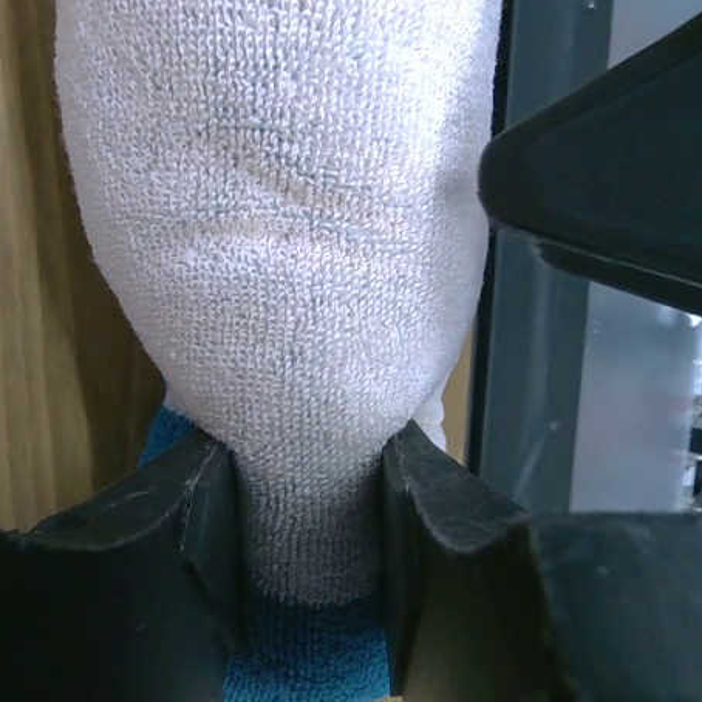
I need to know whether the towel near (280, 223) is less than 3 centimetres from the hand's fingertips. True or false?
false
